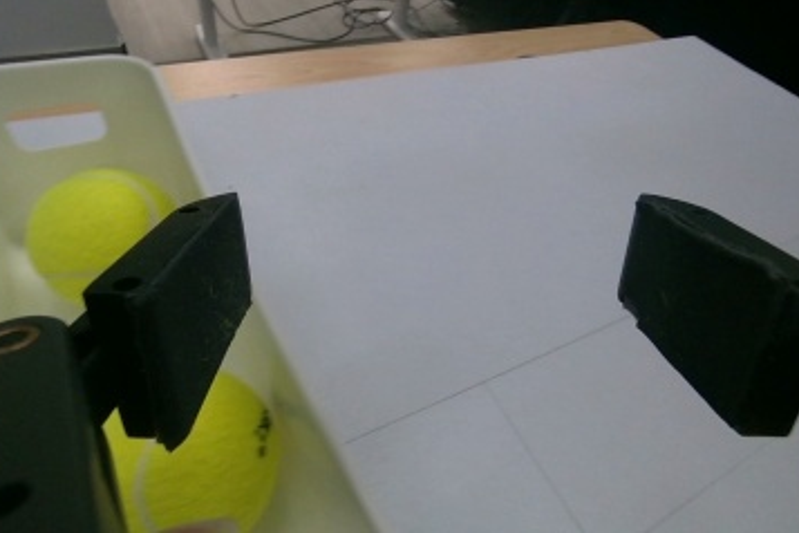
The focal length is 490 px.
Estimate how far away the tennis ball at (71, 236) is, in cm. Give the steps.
Actual span ≈ 5.7 cm
Opposite edges: (38, 270), (134, 176)
Span in the image = √((134 - 38)² + (270 - 176)²) = 134 px
Distance from the camera = focal length · actual span / span in the image = 490 · 5.7 / 134 = 20.8 cm
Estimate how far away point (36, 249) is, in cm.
21.0
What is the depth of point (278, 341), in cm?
15.3
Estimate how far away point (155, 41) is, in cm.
179.1
